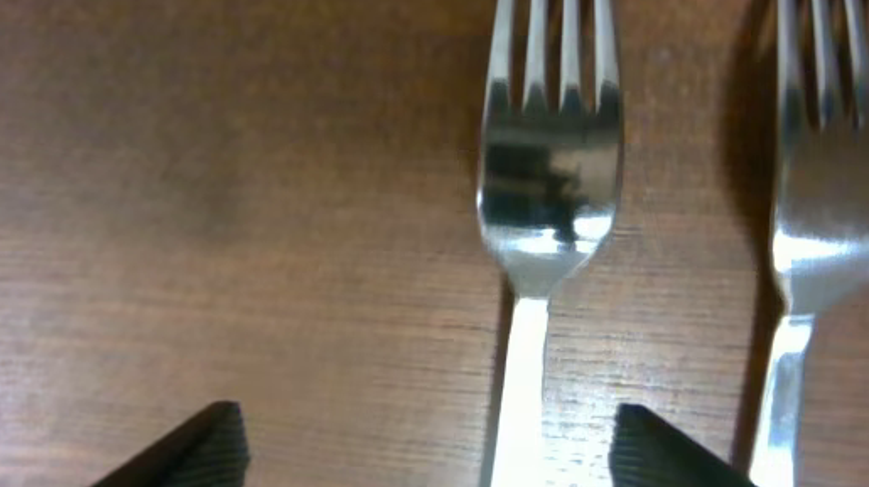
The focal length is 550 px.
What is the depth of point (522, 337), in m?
0.13
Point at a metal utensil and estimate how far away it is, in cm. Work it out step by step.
Pixel: (552, 149)
Endpoints: (481, 233), (602, 239)
Apparent size = sqrt((602 - 481)^2 + (239 - 233)^2) = 121 px
Physical size: about 2.4 cm
Depth = focal length * physical size / apparent size = 550 * 2.4 / 121 = 10.9 cm
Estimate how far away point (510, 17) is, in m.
0.11
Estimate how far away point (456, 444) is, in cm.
13.8
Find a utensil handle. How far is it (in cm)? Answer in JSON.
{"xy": [773, 460], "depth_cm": 13.0}
